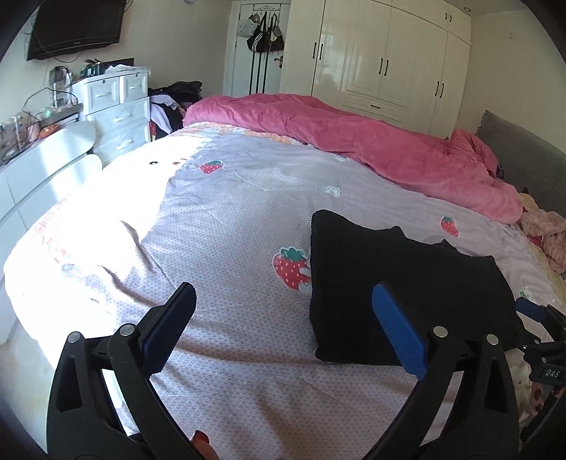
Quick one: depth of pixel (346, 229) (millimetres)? 312 mm
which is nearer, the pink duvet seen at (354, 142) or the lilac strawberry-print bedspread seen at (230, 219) the lilac strawberry-print bedspread
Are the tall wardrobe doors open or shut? Shut
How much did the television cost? The photo can't tell me what the television cost.
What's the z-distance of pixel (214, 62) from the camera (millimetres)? 2294 mm
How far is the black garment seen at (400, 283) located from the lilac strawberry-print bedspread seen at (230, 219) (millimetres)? 267 mm
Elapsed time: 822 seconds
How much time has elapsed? The elapsed time is 822 seconds.
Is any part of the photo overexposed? Yes, the left side of the bed is washed out by bright light.
